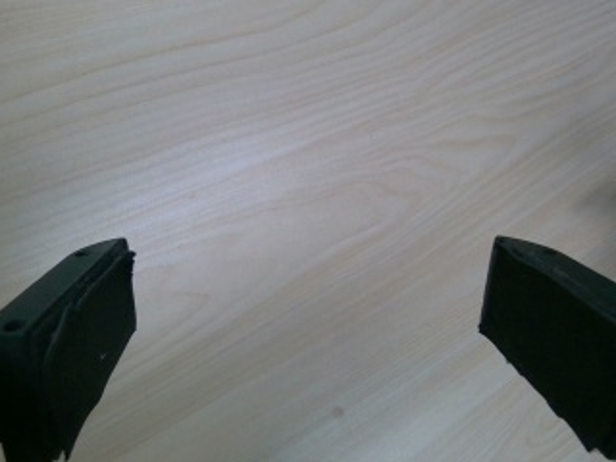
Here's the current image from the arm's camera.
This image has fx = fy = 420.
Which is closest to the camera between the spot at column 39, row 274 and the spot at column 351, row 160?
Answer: the spot at column 39, row 274
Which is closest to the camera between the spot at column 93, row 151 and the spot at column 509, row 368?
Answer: the spot at column 93, row 151
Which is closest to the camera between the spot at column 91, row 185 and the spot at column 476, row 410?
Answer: the spot at column 91, row 185
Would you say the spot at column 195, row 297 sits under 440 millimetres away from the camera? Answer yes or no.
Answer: yes
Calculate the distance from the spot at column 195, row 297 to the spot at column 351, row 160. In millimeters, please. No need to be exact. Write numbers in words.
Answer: one hundred twenty-two millimetres
